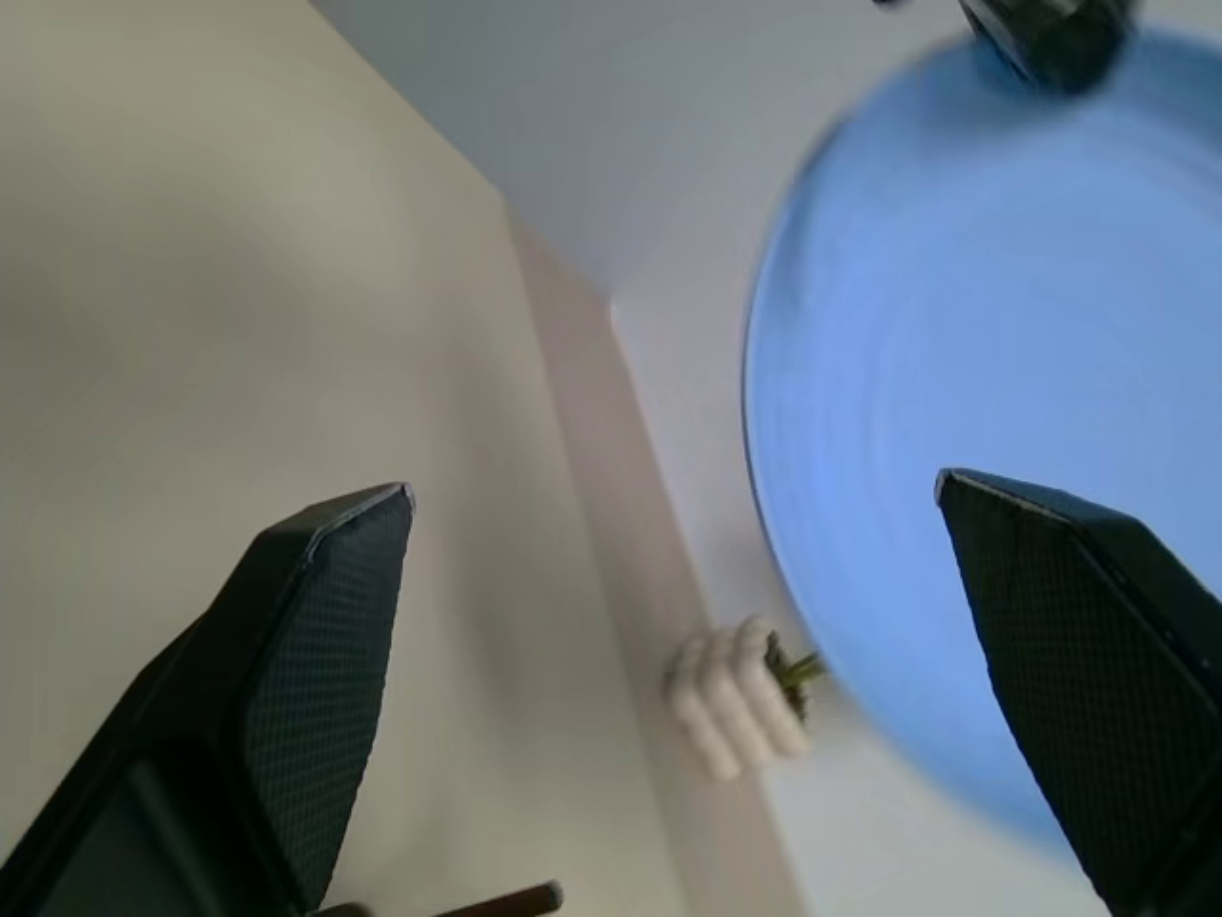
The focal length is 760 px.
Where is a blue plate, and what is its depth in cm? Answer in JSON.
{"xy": [917, 383], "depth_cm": 19.4}
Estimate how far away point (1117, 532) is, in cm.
7.3
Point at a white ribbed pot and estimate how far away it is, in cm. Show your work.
Position in the image: (736, 694)
Edge pixels: (674, 720), (777, 684)
Apparent span = sqrt((777 - 674)^2 + (720 - 684)^2) = 109 px
Actual span ≈ 7.8 cm
Depth = focal length * actual span / apparent span = 760 * 7.8 / 109 = 54.4 cm
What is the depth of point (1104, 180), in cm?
20.2
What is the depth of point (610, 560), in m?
0.558
